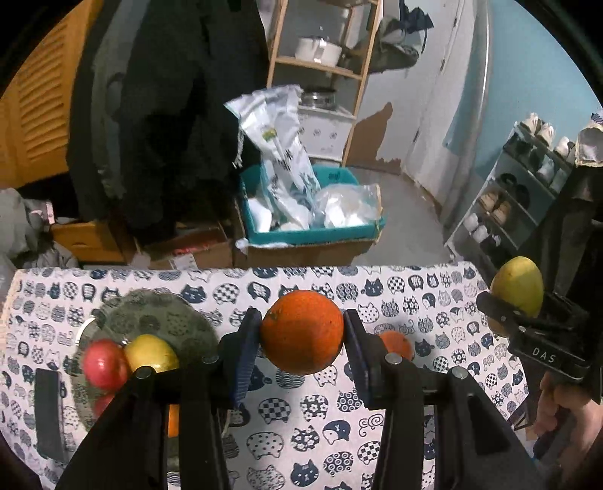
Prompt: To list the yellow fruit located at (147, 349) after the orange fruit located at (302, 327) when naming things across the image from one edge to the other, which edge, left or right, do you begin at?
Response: right

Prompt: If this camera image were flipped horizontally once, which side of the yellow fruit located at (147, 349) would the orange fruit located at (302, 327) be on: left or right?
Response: left

